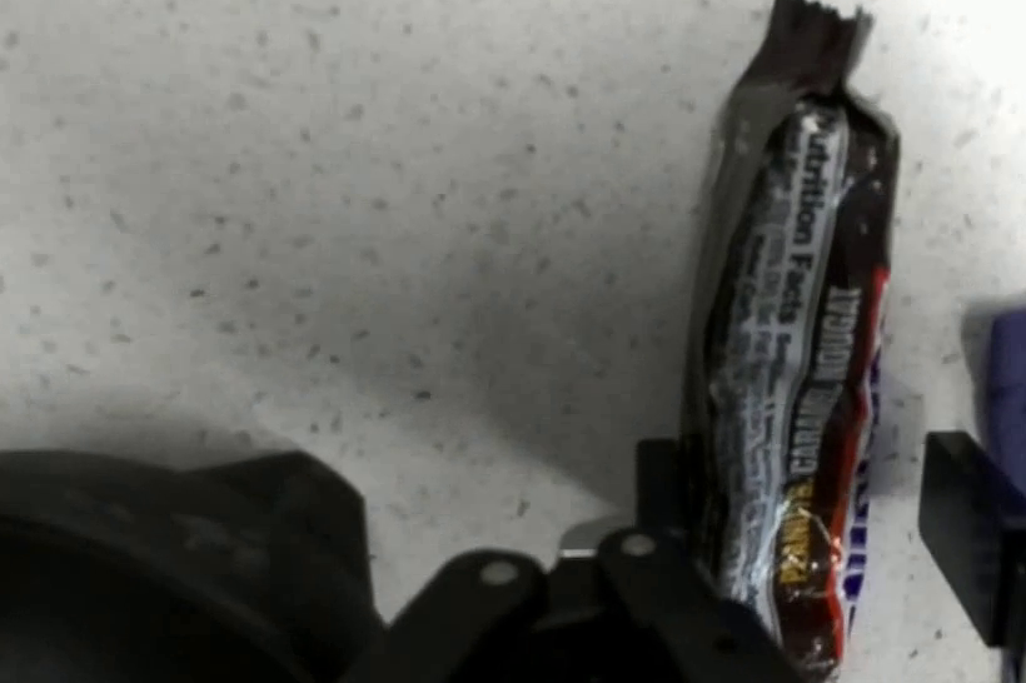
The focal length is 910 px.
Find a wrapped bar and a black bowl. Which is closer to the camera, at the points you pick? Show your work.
Wrapped bar: pixel (795, 367), depth ≈ 14.2 cm
Black bowl: pixel (68, 678), depth ≈ 18.7 cm
Depths: 14.2 < 18.7
Closer: wrapped bar
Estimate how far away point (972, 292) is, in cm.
16.3
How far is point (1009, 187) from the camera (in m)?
0.156
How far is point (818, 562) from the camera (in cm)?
15.7
